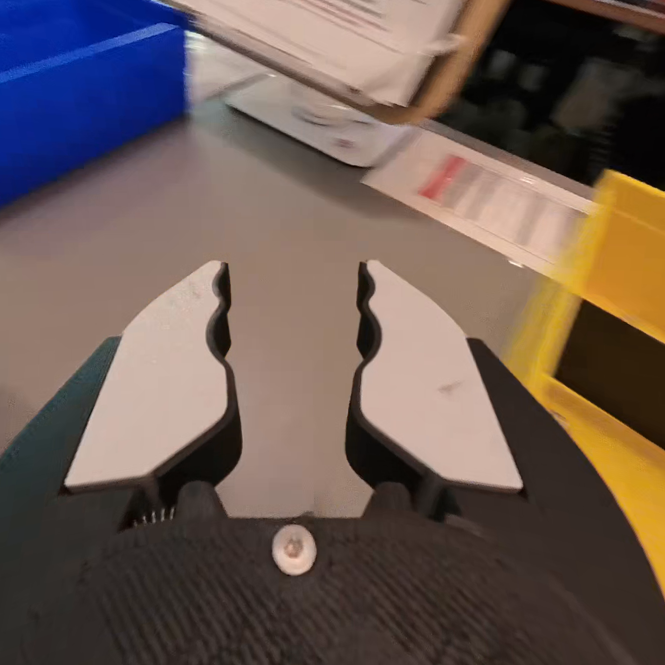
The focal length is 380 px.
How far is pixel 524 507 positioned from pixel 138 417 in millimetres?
68

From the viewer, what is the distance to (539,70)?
5.973 ft

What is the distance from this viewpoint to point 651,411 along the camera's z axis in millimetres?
288

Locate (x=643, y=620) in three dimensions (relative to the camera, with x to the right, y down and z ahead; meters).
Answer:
(0.038, 0.035, 0.057)

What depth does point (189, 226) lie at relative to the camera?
33.2cm

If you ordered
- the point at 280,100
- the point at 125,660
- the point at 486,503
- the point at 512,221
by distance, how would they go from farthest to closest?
the point at 280,100
the point at 512,221
the point at 486,503
the point at 125,660

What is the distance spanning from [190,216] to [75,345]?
0.510 feet

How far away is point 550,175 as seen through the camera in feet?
1.639

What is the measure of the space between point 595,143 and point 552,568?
67.61 inches

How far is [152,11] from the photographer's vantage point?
0.360 m

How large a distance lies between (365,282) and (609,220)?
1.060 feet

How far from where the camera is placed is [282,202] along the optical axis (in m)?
0.374

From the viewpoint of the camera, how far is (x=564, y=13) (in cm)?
117.6

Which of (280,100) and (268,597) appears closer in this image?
(268,597)

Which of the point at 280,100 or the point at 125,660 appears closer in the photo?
the point at 125,660

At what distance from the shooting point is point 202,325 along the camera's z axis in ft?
0.303

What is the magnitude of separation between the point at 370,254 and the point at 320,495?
0.703 ft

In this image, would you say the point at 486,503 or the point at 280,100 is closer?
the point at 486,503

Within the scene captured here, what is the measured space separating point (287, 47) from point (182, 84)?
0.486 feet

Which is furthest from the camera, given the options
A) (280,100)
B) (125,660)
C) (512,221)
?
(280,100)

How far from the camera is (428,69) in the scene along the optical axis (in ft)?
1.002

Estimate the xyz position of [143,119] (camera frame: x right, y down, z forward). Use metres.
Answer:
(-0.213, -0.238, 0.373)

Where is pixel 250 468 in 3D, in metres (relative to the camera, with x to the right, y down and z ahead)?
(-0.053, 0.082, 0.239)
